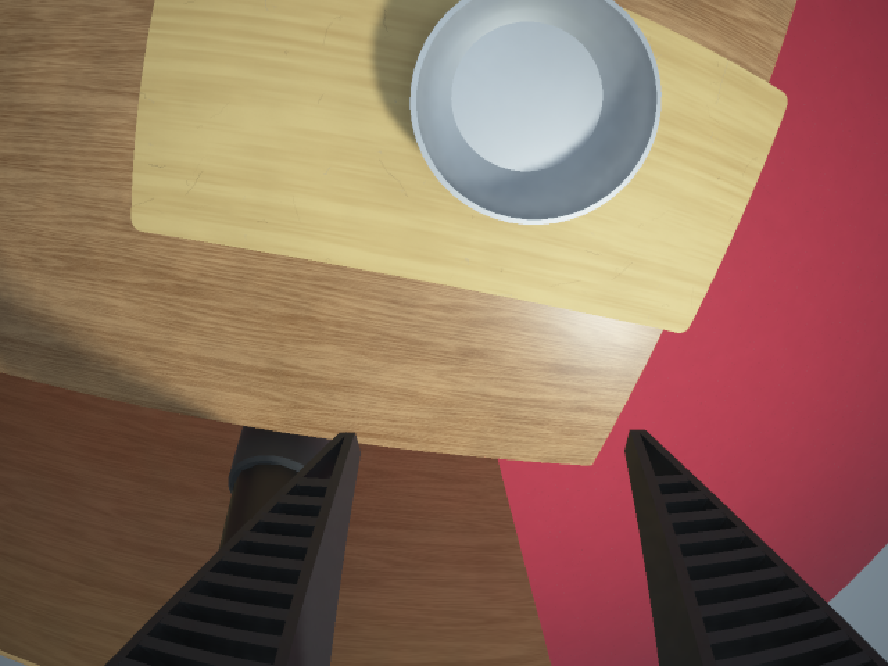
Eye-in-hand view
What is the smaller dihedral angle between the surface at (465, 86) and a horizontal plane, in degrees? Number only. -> 0
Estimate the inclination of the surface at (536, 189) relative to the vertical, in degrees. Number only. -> 49
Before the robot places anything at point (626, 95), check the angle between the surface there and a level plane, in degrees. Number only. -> 44
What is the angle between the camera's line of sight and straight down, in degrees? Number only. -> 32
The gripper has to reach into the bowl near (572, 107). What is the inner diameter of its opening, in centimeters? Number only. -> 14.0
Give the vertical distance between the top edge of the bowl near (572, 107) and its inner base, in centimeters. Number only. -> 3.3
